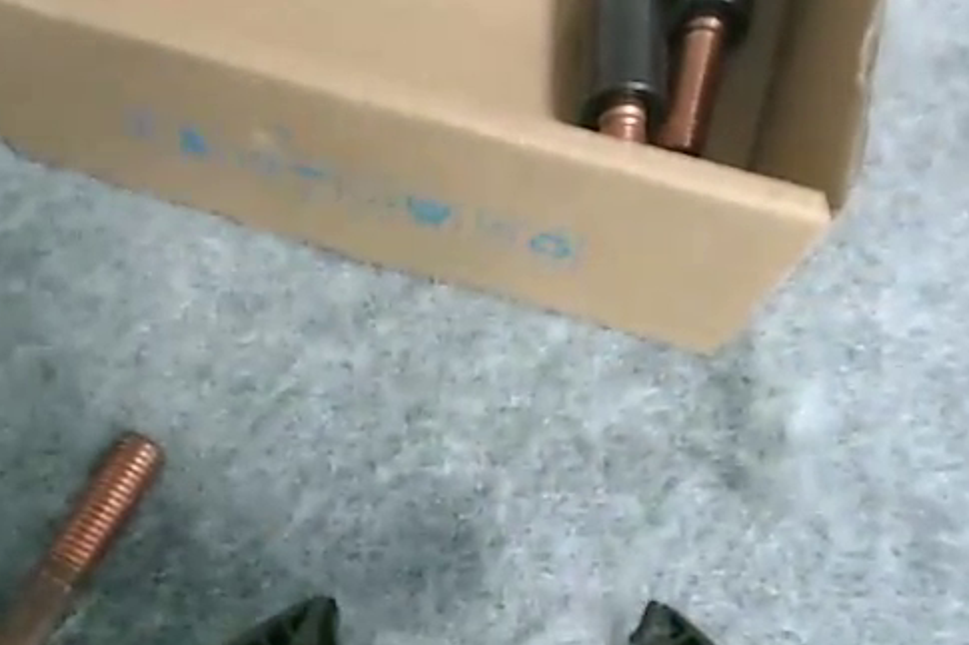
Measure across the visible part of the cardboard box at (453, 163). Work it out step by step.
Real size ~ 14.9 cm
Edges: (56, 163), (860, 163)
Size in the image = 860 - 56 = 804 px
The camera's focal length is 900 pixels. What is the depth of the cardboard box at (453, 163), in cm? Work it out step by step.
Depth = focal length * real size / size in the image = 900 * 14.9 / 804 = 16.7 cm
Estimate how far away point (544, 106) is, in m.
0.195
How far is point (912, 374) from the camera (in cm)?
18.0
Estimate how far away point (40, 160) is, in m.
0.188
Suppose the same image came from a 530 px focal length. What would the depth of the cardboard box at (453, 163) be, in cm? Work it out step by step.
Depth = focal length * real size / size in the image = 530 * 14.9 / 804 = 9.8 cm
